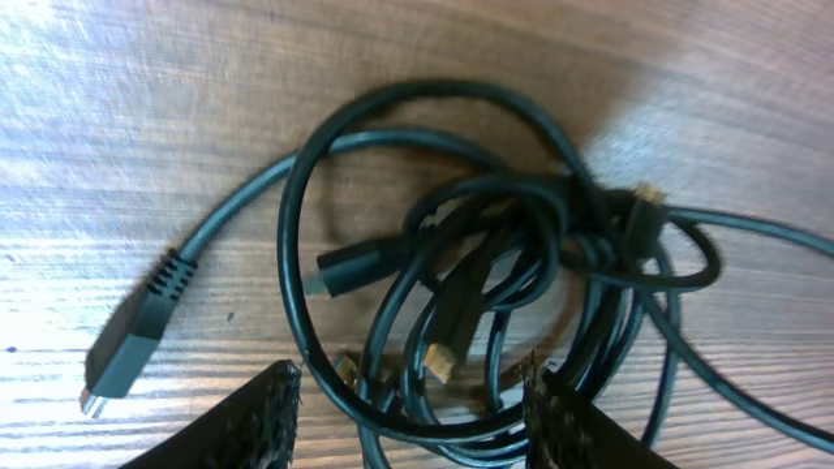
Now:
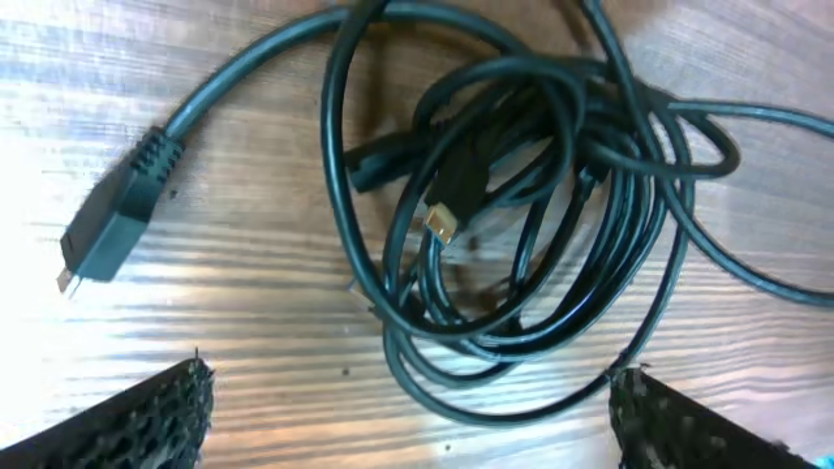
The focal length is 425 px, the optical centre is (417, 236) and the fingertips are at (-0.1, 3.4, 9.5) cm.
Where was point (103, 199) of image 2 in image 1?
[122, 322]
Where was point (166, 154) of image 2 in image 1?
[179, 275]
